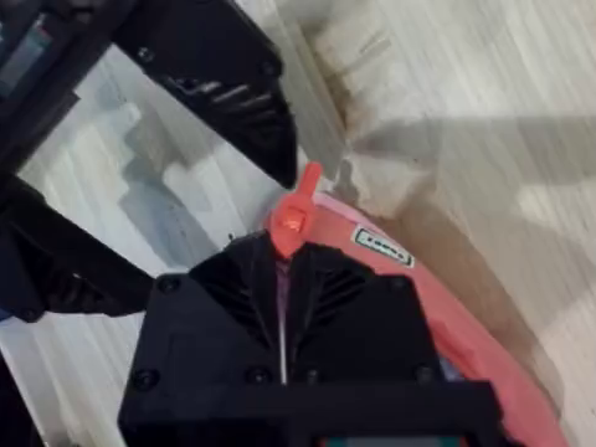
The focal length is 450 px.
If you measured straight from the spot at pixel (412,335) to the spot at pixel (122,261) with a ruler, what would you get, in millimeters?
161 mm

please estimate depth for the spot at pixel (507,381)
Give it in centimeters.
22.5 cm

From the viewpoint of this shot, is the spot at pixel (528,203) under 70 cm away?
yes

